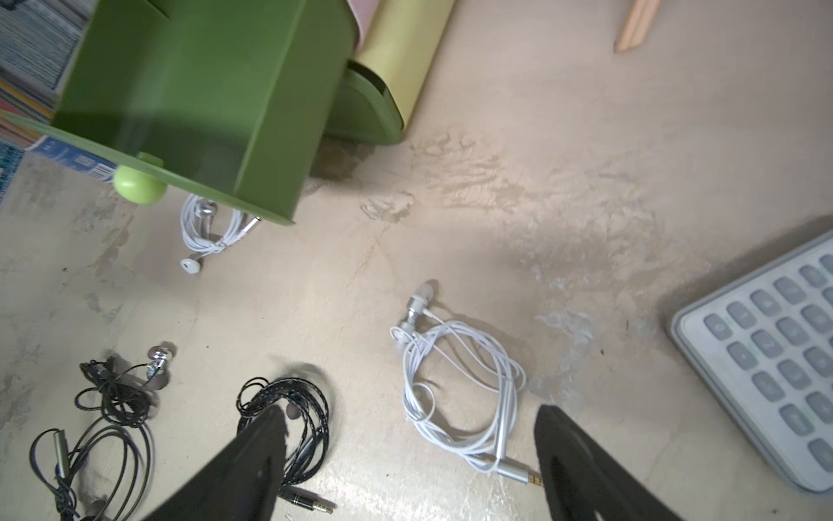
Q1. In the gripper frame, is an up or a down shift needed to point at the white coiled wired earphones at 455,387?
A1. Down.

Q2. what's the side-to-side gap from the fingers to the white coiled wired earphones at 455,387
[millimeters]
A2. Right: 27 mm.

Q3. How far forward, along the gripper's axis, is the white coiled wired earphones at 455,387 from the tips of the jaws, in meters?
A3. About 0.073 m.

